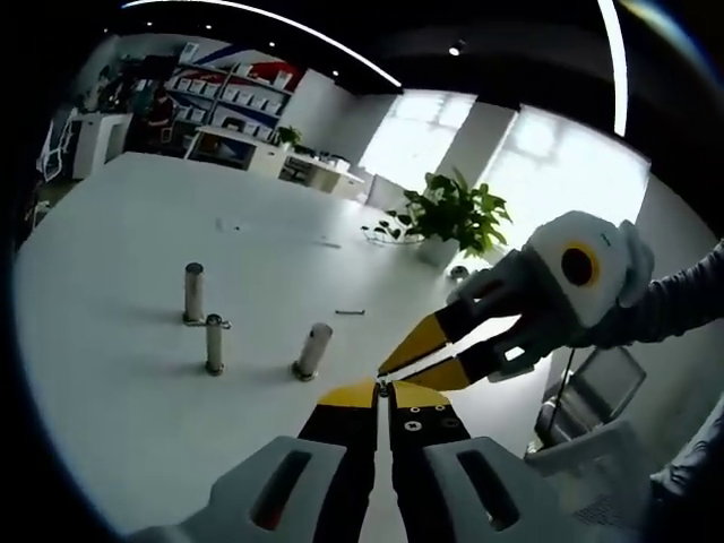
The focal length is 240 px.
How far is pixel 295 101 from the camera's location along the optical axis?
12.629ft

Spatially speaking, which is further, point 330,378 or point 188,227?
point 188,227

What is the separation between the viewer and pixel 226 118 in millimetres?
3181

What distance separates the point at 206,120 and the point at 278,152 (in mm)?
2619

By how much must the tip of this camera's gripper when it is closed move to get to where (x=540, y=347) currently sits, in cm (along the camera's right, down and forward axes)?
(10.4, -1.1, 1.3)

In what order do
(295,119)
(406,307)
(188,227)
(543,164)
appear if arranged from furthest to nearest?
(295,119)
(543,164)
(406,307)
(188,227)

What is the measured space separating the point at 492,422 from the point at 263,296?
0.371 meters

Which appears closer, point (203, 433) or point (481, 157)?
point (203, 433)

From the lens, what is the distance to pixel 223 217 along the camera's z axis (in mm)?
417

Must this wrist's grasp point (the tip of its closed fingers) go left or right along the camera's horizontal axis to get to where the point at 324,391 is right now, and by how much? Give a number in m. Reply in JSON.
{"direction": "left", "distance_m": 0.058}

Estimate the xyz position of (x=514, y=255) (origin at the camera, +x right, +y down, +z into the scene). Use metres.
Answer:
(0.100, -0.016, 0.157)

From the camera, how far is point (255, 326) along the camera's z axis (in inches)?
9.64

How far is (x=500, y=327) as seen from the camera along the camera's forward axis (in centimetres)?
64.4

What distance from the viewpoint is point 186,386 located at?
0.139 m

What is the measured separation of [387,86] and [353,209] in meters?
4.490

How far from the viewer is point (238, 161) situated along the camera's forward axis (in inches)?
144.91

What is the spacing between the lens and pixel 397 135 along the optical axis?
3608 mm

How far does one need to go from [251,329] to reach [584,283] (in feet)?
0.979

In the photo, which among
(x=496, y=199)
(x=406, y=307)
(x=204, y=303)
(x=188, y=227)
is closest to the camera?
(x=204, y=303)

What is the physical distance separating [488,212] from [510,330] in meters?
0.734

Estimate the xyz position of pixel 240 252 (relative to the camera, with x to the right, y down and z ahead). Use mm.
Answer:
(-227, -40, 348)

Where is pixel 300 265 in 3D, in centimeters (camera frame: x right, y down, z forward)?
(-13.8, -2.1, 41.2)

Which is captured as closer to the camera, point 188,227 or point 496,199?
point 188,227

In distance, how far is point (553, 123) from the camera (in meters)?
1.848

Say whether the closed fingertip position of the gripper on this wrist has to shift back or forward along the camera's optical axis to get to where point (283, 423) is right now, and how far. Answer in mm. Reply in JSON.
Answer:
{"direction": "forward", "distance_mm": 51}

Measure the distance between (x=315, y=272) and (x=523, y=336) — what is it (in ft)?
1.173

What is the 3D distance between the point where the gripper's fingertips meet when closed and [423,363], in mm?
243
